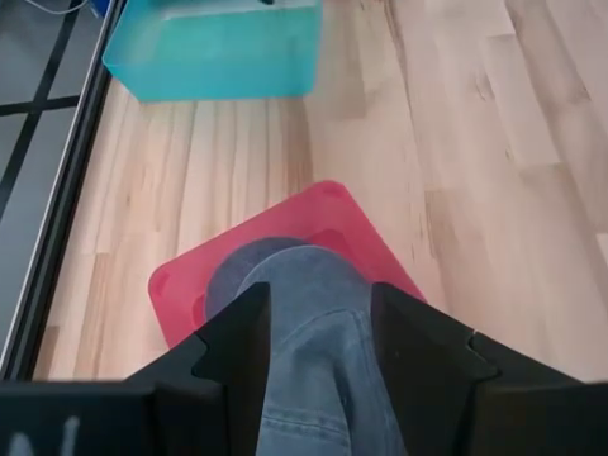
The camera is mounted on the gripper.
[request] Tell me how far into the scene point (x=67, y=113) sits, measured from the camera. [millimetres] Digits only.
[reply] 1803
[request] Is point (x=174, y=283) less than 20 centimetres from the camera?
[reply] No
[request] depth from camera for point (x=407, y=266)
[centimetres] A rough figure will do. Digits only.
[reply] 39
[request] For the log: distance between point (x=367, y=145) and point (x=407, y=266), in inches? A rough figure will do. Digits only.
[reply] 6
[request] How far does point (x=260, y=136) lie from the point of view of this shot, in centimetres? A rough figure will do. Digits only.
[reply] 48
